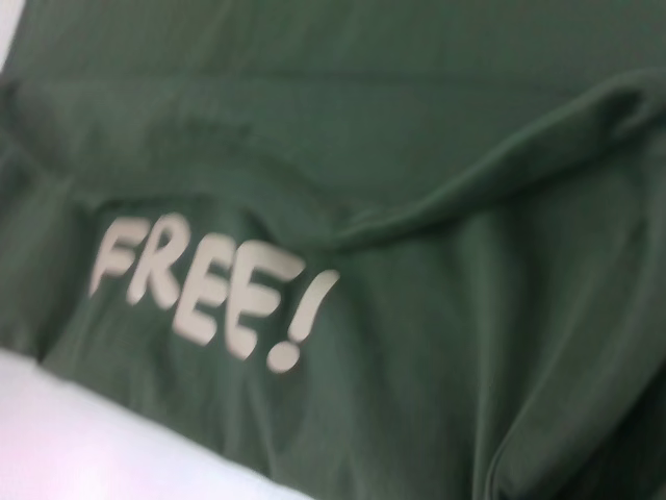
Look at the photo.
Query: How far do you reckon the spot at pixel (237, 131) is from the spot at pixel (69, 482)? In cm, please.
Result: About 21.1 centimetres
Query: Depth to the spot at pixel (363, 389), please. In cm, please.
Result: About 25.5 centimetres
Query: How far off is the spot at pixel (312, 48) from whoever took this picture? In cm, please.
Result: About 32.9 centimetres
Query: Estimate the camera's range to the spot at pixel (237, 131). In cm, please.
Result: About 34.1 centimetres
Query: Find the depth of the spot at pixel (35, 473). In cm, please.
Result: About 36.3 centimetres
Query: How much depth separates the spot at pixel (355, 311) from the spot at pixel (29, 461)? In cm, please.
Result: About 9.7 centimetres
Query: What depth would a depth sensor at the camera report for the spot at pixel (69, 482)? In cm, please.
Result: About 34.5 centimetres
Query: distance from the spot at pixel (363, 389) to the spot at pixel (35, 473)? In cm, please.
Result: About 22.5 centimetres
